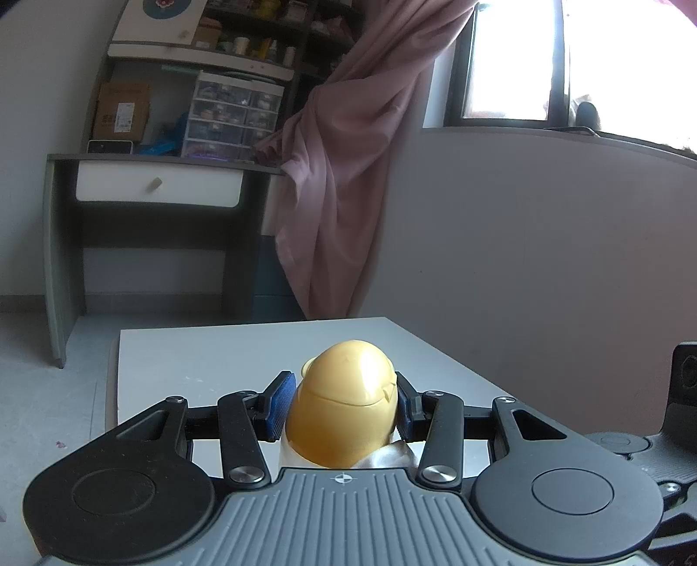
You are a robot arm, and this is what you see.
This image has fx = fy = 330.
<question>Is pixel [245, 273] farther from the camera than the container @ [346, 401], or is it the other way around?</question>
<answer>pixel [245, 273]</answer>
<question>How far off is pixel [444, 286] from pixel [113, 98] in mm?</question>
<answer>1439 mm</answer>
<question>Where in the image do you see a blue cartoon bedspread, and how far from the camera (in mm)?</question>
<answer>not in the image</answer>
